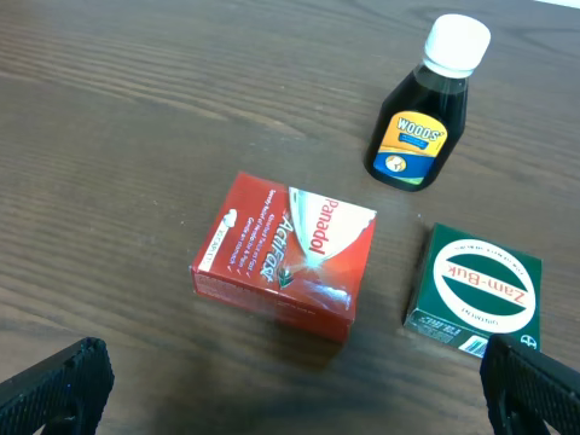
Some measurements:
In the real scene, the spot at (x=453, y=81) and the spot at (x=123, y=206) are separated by 8.4 inches, point to point.
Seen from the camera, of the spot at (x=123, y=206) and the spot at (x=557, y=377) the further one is the spot at (x=123, y=206).
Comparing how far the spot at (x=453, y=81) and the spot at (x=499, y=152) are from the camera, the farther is the spot at (x=499, y=152).
